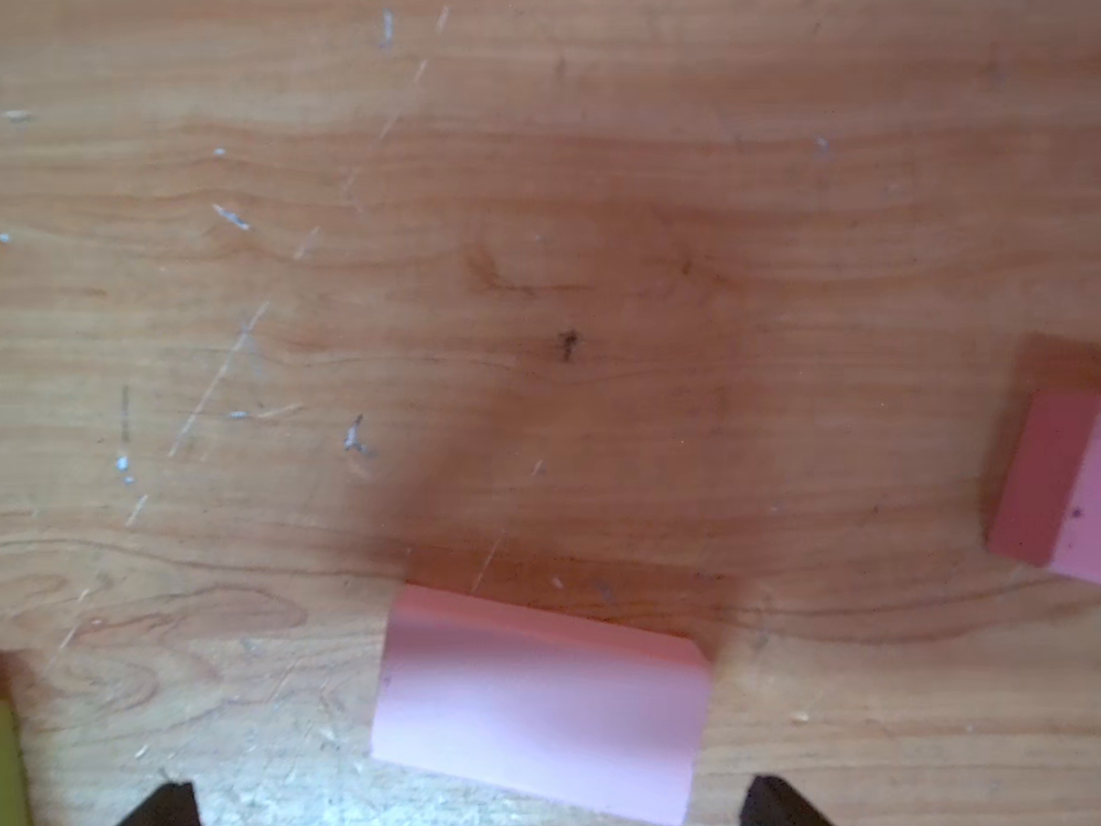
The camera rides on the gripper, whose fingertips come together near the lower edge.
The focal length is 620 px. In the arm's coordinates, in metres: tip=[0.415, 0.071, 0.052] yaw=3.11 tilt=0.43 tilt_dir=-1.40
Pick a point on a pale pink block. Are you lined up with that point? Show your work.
Pale pink block: at (544, 703)
Spot straight below the gripper: (489, 757)
Error right in the image ≈ 0.011 m
Error up in the image ≈ 0.009 m
Image right, in the arm's axes = (cos(yaw), sin(yaw)) = (cos(3.11), sin(3.11)) = (-1.000, 0.032)
Image up, in the arm's axes = (-sin(yaw), cos(yaw)) = (-0.032, -1.000)
Move = error right * image right + error up * image up = 0.011 * (-1.000, 0.032) + 0.009 * (-0.032, -1.000) = (-0.011, -0.009) m
Goal = tip + move = (0.415, 0.071) + (-0.011, -0.009) = (0.404, 0.062) m
Distance to move = sqrt((-0.011)^2 + (-0.009)^2) = 0.014 m
Lined up (within 0.02 m)? 0.014 < 0.02, so yes
